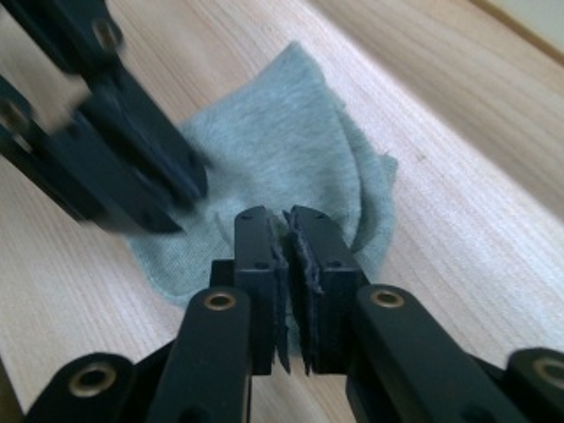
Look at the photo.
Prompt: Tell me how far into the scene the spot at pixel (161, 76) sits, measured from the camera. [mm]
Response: 155

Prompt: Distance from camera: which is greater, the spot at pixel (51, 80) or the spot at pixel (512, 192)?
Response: spot at pixel (51, 80)

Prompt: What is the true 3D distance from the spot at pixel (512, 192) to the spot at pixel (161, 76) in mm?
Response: 136

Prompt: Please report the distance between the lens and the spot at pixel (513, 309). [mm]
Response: 120

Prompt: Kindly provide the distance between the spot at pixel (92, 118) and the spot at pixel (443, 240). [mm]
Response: 110

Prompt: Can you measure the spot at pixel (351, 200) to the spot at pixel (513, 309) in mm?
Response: 66

